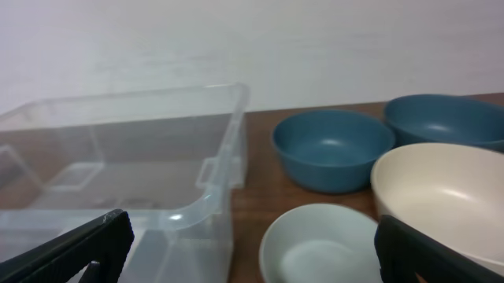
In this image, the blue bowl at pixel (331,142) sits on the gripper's right.
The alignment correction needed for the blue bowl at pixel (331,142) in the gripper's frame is 14 cm right and 12 cm down.
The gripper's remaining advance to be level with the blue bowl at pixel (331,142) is 33 cm.
